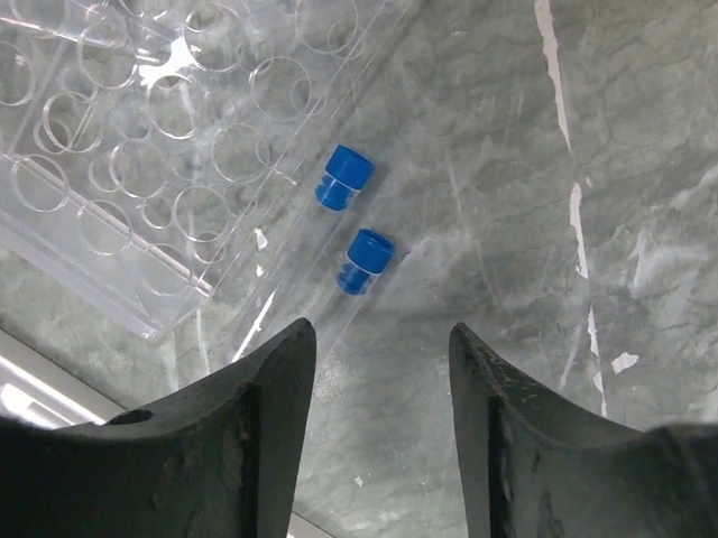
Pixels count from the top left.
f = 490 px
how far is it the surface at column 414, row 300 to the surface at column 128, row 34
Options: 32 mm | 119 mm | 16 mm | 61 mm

119 mm

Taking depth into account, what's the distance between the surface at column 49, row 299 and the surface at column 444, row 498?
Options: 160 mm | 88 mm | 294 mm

160 mm

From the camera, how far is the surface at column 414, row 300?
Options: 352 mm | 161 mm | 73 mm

161 mm

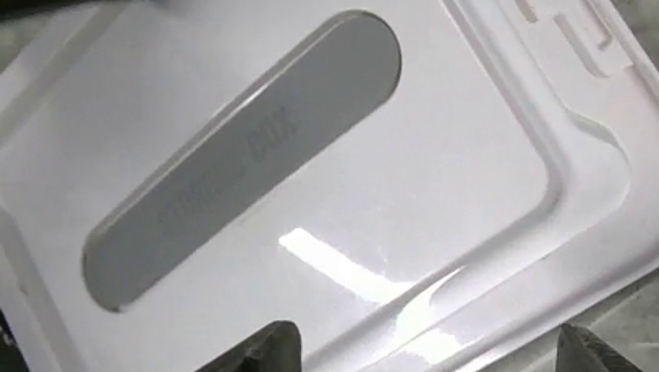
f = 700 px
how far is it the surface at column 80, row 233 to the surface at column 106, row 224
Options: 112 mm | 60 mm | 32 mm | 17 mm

17 mm

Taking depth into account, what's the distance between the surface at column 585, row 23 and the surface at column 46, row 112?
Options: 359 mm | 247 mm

247 mm

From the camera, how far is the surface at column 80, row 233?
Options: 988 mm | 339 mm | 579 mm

339 mm

